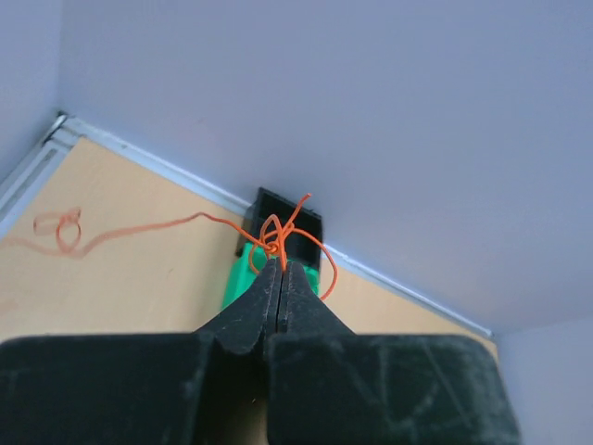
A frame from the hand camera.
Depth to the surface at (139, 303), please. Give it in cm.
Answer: 53.5 centimeters
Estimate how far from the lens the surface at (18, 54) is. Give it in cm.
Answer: 41.3 centimeters
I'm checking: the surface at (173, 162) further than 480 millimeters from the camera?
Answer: Yep
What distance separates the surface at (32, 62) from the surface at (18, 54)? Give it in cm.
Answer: 4.1 centimeters
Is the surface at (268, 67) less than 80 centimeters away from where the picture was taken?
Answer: Yep
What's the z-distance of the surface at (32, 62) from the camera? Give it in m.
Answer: 0.452 meters
